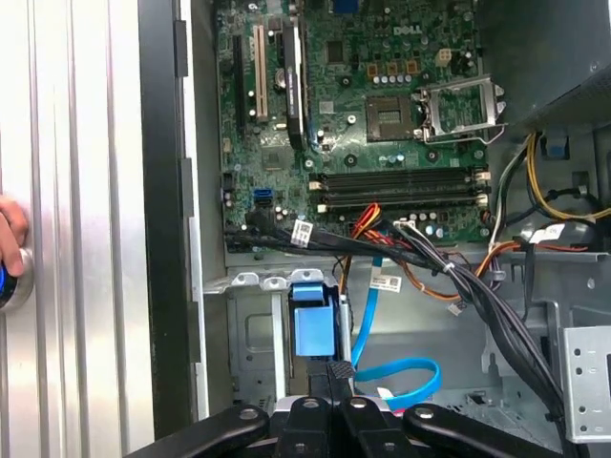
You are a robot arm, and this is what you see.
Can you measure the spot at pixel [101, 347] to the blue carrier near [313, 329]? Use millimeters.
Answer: 269 millimeters
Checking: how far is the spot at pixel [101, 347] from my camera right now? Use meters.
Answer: 0.371 meters
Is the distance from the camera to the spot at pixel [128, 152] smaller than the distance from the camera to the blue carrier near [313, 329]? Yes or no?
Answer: No
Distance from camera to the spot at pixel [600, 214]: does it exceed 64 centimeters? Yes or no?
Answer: No
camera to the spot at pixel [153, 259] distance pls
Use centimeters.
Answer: 19.4 centimeters
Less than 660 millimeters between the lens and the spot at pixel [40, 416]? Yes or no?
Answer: Yes
